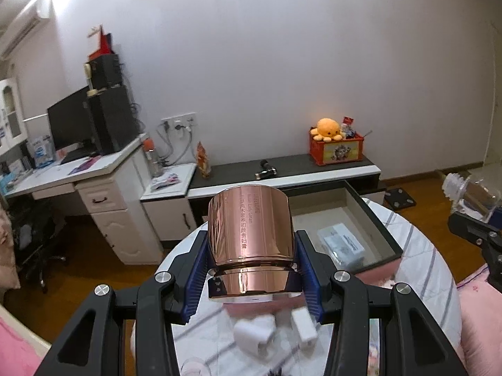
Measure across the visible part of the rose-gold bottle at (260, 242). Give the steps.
Actual span: about 4.0 cm
Edges: (209, 243), (293, 242)
Span in pixels = sqrt((293 - 209)^2 + (243 - 242)^2) = 84 px
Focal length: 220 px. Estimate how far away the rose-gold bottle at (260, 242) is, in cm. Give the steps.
Depth = focal length * actual span / span in pixels = 220 * 4.0 / 84 = 10.5 cm
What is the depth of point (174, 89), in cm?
124.1
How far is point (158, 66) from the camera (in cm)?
115.3
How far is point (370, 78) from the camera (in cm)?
123.2
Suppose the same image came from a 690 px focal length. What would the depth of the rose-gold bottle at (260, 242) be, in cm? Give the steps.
Depth = focal length * actual span / span in pixels = 690 * 4.0 / 84 = 32.9 cm
